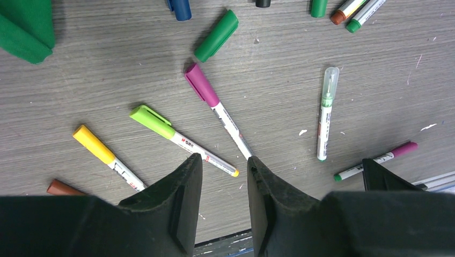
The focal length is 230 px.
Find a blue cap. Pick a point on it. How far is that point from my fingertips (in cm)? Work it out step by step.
Where the fingertips would meet: at (223, 157), depth ≈ 14.9 cm
Blue cap: at (181, 12), depth ≈ 15.4 cm
Ahead = object depth − fingertip depth = 15.4 − 14.9 = 0.5 cm
Right of the fingertips ≈ -2.9 cm
Down from the fingertips ≈ -9.7 cm
Distance = √(ahead² + right² + down²) = √(0.5² + (-2.9)² + (-9.7)²) = 10.1 cm
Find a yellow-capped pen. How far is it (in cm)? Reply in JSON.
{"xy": [82, 135], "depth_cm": 18.7}
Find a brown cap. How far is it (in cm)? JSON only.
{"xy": [59, 188], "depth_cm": 21.4}
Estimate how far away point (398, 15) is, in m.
0.218
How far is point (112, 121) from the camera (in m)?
0.198
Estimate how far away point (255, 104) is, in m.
0.232
